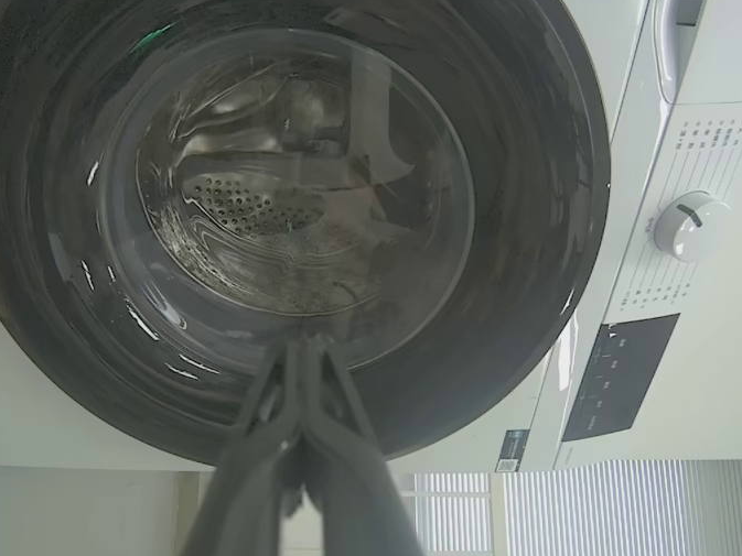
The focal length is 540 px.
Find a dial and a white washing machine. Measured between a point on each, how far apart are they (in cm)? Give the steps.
Dial: at (688, 231), depth ≈ 43.9 cm
White washing machine: at (433, 118), depth ≈ 41.6 cm
Offset in the image plane ≈ 23.3 cm
Depth offset = 43.9 − 41.6 = 2.3 cm
Total distance = √(offset in the image plane² + depth offset²) = √(23.3² + 2.3²) = 23.4 cm
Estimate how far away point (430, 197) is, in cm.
44.9
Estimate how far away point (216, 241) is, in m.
0.51
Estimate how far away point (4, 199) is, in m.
0.40
